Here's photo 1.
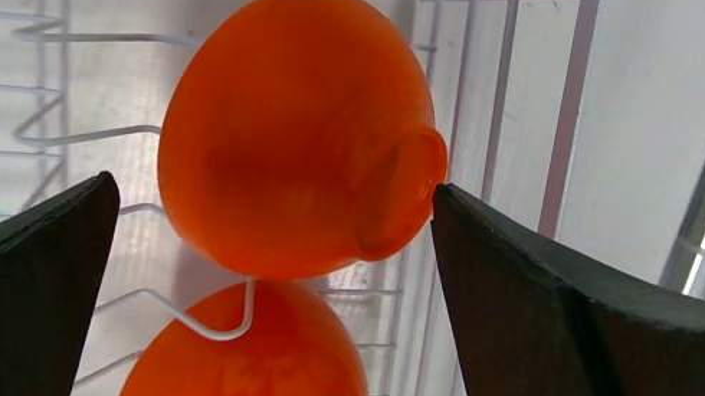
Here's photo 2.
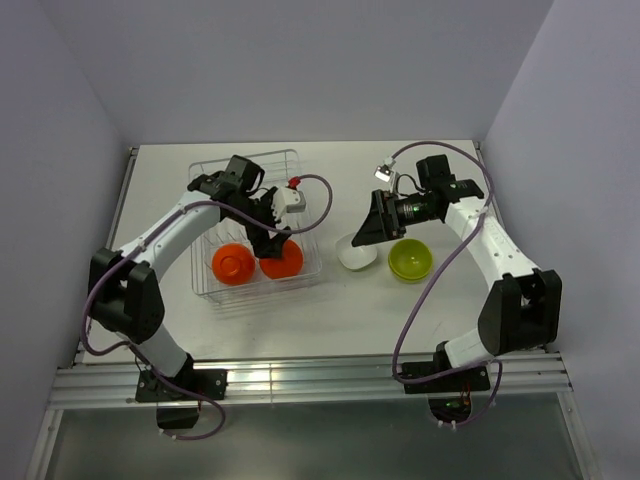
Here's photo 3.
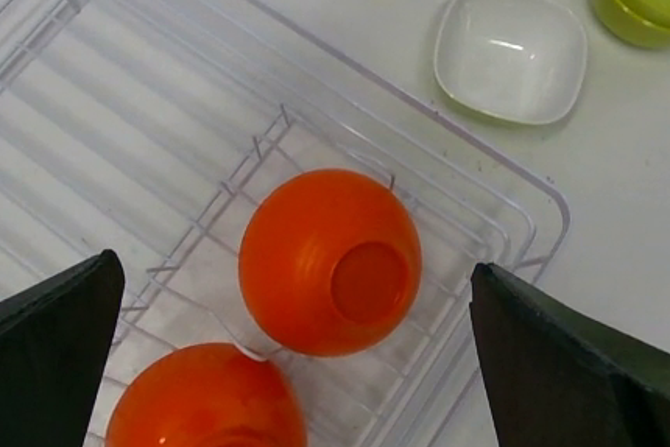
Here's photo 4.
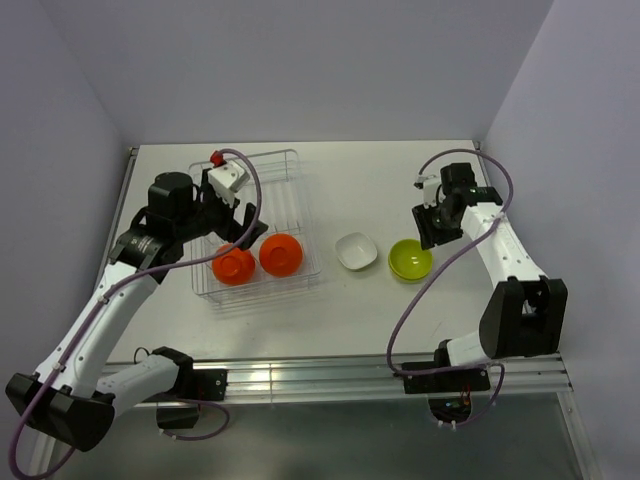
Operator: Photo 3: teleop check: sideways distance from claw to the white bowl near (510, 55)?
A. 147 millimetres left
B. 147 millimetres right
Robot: B. 147 millimetres right
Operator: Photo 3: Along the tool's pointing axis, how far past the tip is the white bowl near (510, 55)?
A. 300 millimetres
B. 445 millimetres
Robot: A. 300 millimetres
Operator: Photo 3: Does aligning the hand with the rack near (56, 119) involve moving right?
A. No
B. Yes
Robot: A. No
